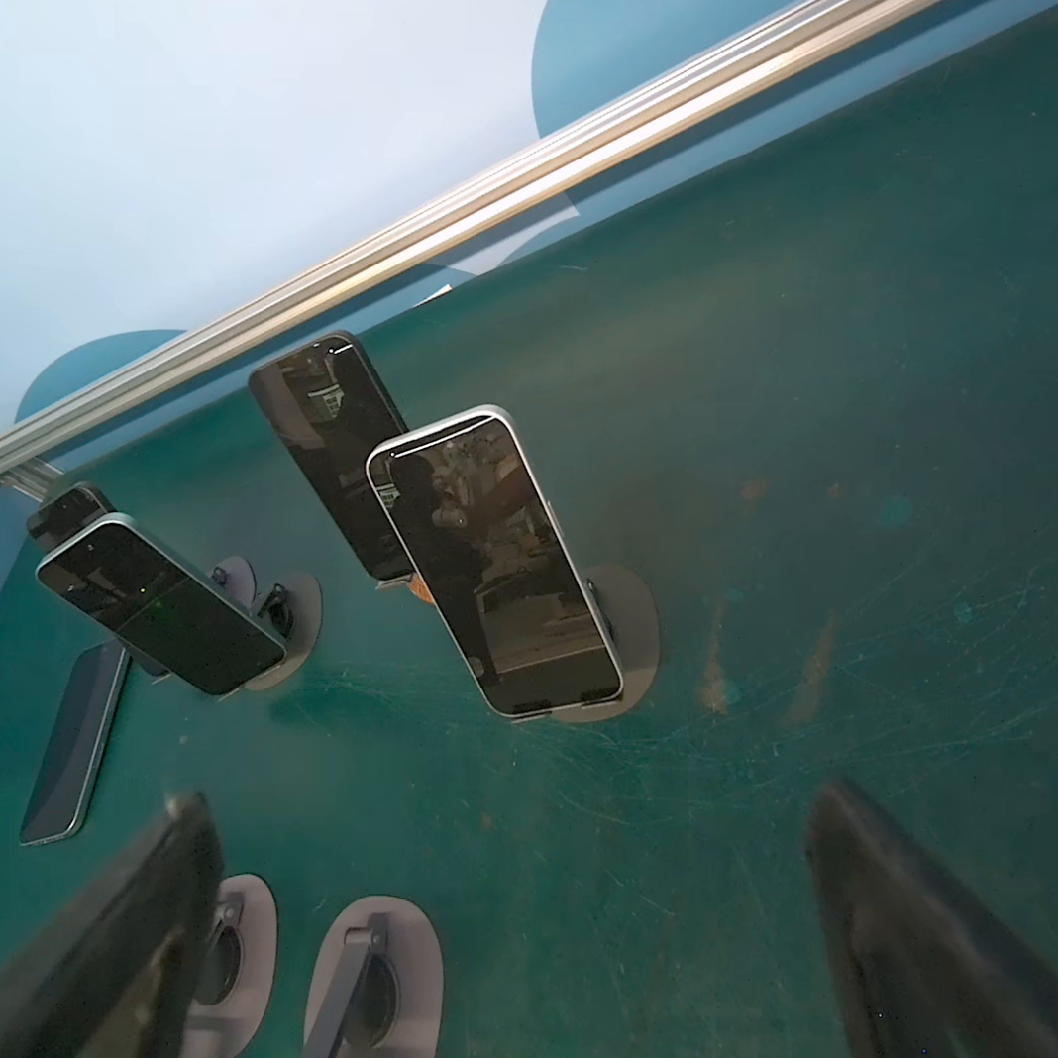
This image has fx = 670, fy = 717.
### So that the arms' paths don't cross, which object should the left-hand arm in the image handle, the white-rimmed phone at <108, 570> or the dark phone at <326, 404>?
the white-rimmed phone

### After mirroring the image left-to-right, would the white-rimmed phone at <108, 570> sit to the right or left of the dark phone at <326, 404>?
right

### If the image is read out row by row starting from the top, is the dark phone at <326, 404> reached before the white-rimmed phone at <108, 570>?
yes

